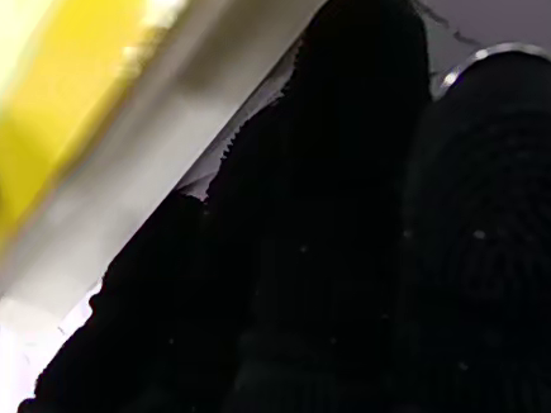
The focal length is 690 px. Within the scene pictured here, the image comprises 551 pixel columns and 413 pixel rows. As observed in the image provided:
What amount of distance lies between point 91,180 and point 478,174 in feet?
0.211

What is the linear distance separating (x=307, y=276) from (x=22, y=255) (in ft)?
0.195

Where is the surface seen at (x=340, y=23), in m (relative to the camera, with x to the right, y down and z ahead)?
(0.008, -0.024, 0.092)

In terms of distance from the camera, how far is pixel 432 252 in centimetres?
7.0

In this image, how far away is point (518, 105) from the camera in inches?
2.63

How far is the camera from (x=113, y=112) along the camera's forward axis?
0.098 m

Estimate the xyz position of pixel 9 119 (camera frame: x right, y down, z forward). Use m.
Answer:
(-0.046, -0.015, 0.113)

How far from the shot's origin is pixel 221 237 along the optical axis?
10.3 centimetres

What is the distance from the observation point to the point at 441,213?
6.9 cm

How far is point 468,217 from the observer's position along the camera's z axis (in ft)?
0.220

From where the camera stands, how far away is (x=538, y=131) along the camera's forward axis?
2.59 inches

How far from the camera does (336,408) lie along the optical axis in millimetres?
77

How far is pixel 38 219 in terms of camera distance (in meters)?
0.112

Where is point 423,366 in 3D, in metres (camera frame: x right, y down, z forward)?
(0.014, 0.015, 0.073)
